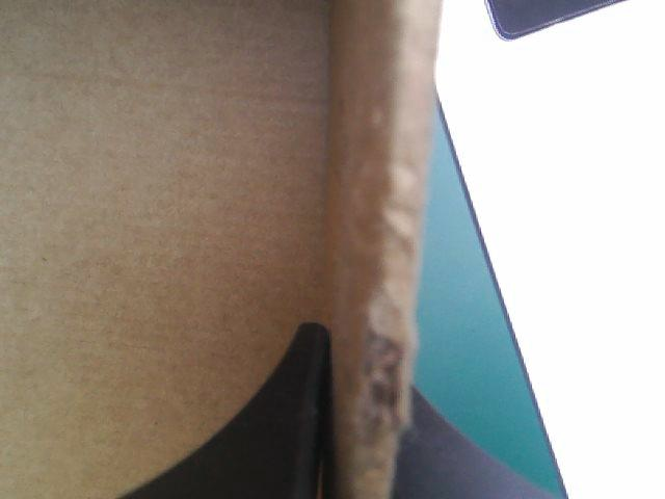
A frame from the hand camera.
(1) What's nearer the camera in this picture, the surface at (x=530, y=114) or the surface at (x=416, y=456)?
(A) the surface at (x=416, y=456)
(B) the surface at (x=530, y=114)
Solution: (A)
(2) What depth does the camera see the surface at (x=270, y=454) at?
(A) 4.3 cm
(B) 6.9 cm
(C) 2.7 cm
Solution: (B)
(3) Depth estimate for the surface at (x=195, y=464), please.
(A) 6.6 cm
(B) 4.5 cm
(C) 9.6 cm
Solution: (A)
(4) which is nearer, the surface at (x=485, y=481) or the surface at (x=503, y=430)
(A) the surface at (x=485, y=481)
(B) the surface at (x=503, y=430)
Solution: (A)
